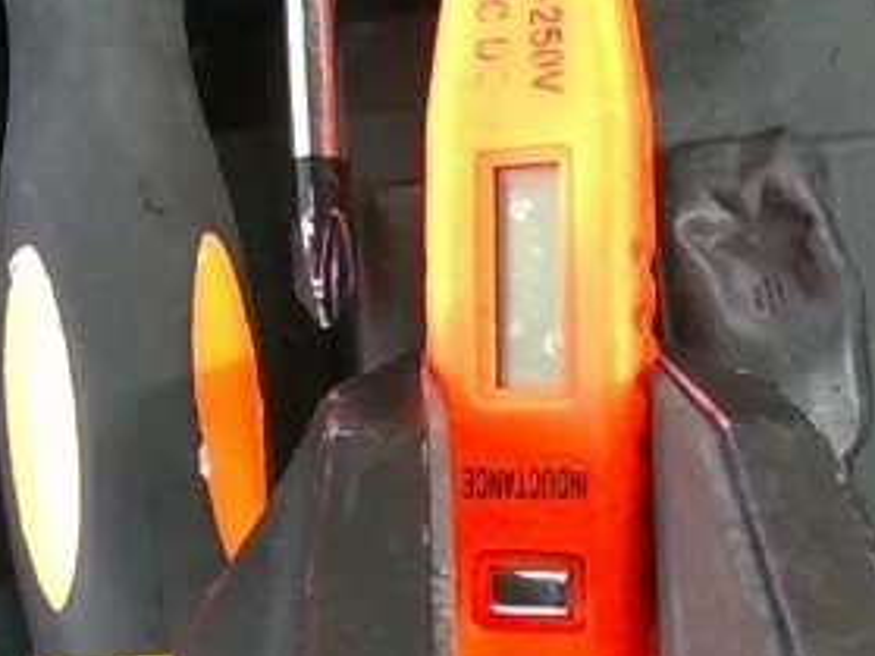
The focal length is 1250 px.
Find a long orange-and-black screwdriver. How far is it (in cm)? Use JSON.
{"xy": [111, 419], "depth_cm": 10.2}
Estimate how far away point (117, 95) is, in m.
0.11
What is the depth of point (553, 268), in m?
0.09
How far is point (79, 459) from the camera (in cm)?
10.2
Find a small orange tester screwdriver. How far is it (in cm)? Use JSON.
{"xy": [534, 167], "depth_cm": 9.5}
